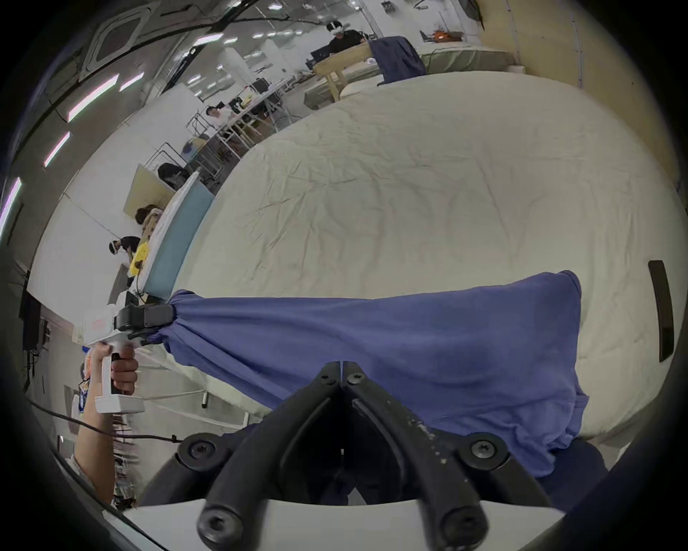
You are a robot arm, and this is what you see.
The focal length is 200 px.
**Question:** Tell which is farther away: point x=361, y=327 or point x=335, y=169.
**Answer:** point x=335, y=169

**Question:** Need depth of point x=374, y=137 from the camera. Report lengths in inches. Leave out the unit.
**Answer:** 16.9

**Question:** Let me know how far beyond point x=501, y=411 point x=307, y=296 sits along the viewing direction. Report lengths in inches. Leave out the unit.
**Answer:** 7.3

